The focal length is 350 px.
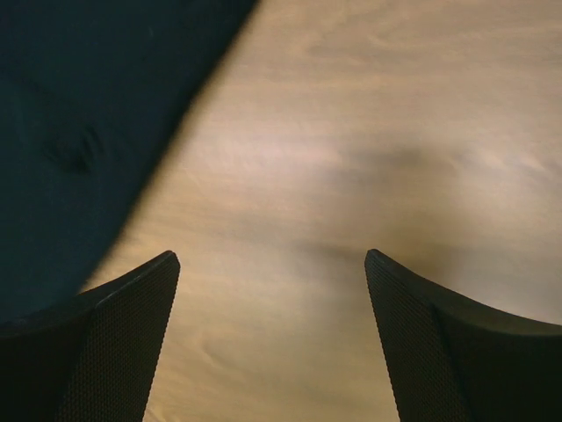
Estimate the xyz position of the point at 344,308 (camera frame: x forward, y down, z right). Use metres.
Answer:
(0.204, 0.055, 0.036)

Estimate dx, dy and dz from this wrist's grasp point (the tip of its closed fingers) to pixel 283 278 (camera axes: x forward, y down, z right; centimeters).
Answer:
(6.7, 2.1, 0.5)

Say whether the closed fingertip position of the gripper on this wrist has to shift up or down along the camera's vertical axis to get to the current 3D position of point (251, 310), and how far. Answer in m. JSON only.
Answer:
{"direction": "down", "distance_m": 0.044}

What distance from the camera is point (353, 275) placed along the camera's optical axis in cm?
20.0

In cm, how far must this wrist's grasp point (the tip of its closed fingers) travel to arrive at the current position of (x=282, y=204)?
6.8

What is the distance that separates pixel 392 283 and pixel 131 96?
219 millimetres

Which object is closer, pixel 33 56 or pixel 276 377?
pixel 276 377

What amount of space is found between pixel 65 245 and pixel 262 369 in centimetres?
18.8

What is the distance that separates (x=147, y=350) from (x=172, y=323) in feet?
0.462

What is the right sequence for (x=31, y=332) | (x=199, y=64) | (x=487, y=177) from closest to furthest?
(x=31, y=332)
(x=487, y=177)
(x=199, y=64)

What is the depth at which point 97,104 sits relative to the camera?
25.3 cm

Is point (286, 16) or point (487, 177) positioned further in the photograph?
point (286, 16)

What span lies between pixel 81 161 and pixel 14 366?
0.781 feet

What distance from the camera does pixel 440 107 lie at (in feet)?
0.573

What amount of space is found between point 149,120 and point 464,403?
0.235 meters

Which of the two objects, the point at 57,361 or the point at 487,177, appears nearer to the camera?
the point at 57,361

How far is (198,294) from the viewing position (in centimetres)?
24.0

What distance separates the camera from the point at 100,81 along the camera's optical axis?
0.251 metres

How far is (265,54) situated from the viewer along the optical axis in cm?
20.4

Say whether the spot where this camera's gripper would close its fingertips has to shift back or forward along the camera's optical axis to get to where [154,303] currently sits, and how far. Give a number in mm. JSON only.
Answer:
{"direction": "back", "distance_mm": 26}

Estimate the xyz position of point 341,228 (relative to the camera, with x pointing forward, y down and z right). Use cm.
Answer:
(20.0, 0.8, 3.4)

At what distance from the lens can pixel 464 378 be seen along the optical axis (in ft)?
0.229

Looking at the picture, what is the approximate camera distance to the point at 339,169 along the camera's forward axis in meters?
0.197

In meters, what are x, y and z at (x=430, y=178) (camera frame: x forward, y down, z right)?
(0.181, -0.019, 0.077)

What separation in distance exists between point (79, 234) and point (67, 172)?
0.161 feet

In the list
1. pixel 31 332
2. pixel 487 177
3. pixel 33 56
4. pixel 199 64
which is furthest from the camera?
pixel 33 56

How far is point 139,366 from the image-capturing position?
11.1 centimetres
